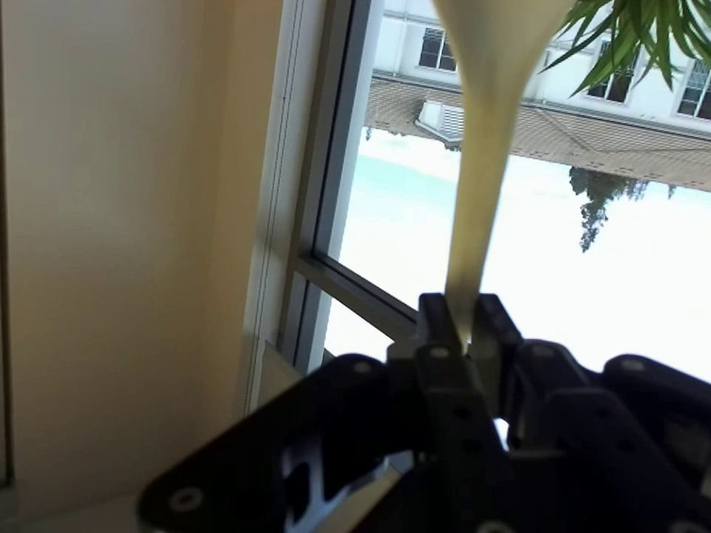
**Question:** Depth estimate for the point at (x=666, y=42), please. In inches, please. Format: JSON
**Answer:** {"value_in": 28.2}

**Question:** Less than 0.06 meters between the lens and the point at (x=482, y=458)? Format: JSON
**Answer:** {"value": false}

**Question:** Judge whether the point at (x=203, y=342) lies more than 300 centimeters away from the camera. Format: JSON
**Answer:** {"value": false}

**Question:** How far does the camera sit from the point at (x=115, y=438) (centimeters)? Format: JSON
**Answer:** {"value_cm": 186.1}

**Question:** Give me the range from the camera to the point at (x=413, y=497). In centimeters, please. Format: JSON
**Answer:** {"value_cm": 8.6}

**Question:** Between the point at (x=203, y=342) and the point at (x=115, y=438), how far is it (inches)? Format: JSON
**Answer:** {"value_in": 17.2}

